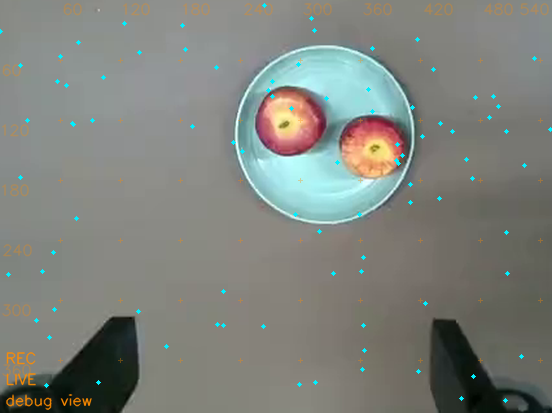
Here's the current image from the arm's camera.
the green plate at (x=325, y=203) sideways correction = 1.6 cm right.
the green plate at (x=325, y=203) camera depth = 58.2 cm.
